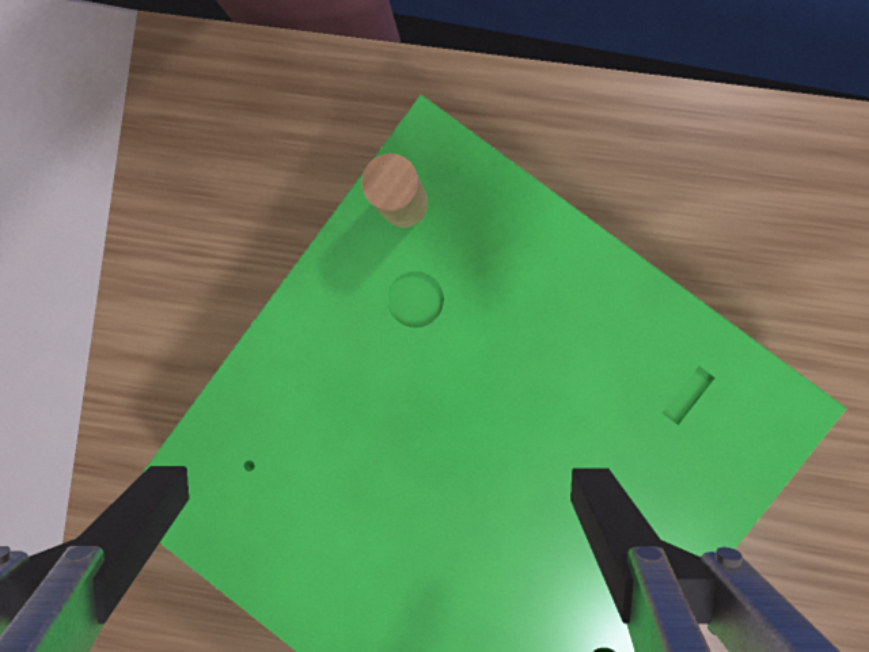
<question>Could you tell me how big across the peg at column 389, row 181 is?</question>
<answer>about 0.7 inches</answer>
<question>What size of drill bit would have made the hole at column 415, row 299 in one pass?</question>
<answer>about 0.8 inches</answer>
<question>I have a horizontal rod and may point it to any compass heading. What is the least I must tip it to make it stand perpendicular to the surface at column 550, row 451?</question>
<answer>about 90°</answer>
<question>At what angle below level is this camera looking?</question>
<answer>about 86°</answer>
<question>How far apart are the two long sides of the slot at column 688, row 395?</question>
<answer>about 0.3 inches</answer>
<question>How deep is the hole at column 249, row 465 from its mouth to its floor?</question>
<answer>about 0.2 inches</answer>
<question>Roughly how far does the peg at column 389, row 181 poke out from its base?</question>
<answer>about 1.6 inches</answer>
